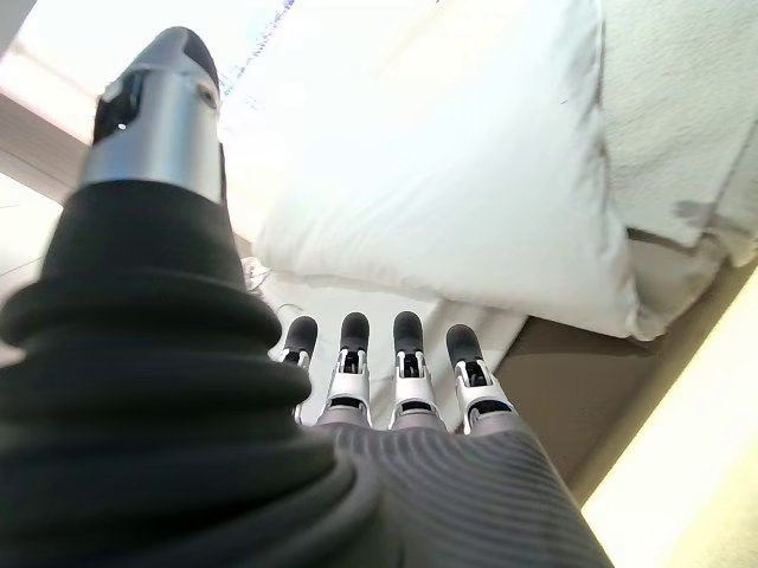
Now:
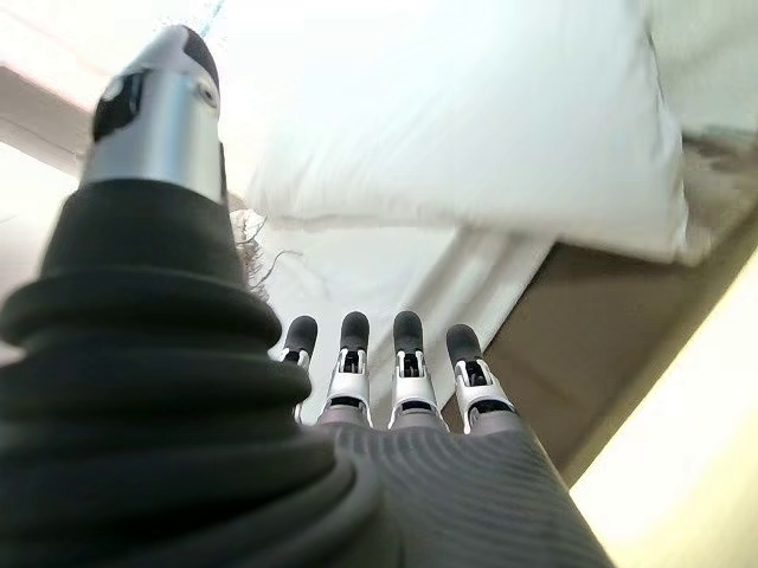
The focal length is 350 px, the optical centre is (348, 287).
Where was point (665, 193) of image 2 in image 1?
[614, 283]
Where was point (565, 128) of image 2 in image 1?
[527, 223]
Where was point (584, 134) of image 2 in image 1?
[543, 229]
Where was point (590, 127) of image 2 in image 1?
[547, 224]
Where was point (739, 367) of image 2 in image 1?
[705, 440]
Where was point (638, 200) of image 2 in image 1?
[592, 288]
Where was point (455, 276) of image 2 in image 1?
[437, 342]
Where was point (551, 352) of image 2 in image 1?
[526, 419]
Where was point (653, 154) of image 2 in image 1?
[602, 250]
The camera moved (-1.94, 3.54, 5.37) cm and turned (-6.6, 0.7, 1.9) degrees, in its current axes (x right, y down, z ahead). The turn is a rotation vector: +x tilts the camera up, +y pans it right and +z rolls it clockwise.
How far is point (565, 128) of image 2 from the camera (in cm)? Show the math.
Match in image 1: (527, 223)
Lens distortion: small
Corrected for the turn = (527, 223) rotated by (6.6, -0.7, -1.9) degrees = (524, 175)
Parallax in y = 175 − 128 = 47 px
Pixels from centre = 175 − 287 = -112 px
Depth = (focal length × move down − pixels from centre × move ahead) ÷ parallax = (350 × 3.54 − (-112) × 5.37) ÷ 47 = (1239 − (-601.44)) ÷ 47 = 1840.44 ÷ 47 = 39.2 cm
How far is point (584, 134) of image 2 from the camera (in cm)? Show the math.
Match in image 1: (543, 229)
Lens distortion: small
Corrected for the turn = (543, 229) rotated by (6.6, -0.7, -1.9) degrees = (540, 181)
Parallax in y = 181 − 134 = 47 px
Pixels from centre = 181 − 287 = -106 px
Depth = (focal length × move down − pixels from centre × move ahead) ÷ parallax = (350 × 3.54 − (-106) × 5.37) ÷ 47 = (1239 − (-569.22)) ÷ 47 = 1808.22 ÷ 47 = 38.5 cm
